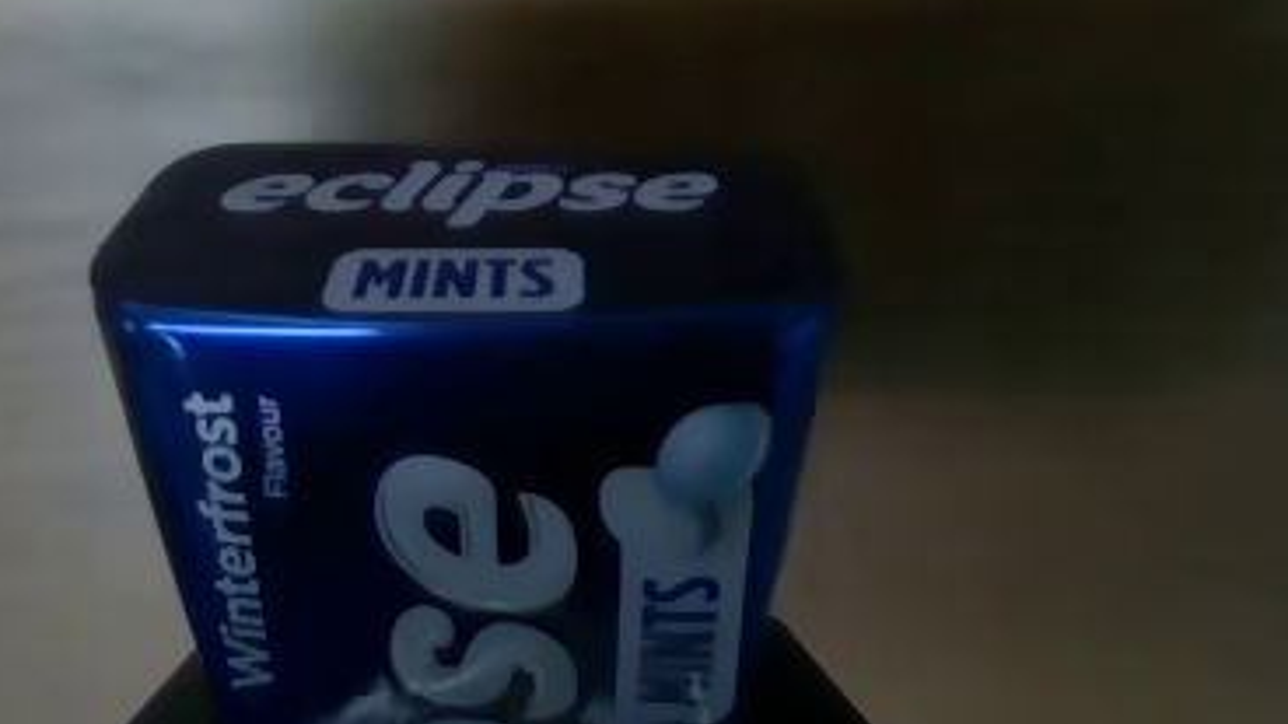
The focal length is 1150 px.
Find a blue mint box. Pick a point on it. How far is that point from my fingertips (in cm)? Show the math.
Where the fingertips would meet: pixel (532, 625), depth ≈ 9.9 cm
Blue mint box: pixel (470, 351), depth ≈ 5.9 cm
Ahead = object depth - fingertip depth = 5.9 - 9.9 = -4.0 cm
Right of the fingertips ≈ -0.3 cm
Down from the fingertips ≈ -2.7 cm
Distance = √(ahead² + right² + down²) = √((-4.0)² + (-0.3)² + (-2.7)²) = 4.8 cm
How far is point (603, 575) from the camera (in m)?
0.065
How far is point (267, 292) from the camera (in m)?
0.061
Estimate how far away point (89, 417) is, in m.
0.138
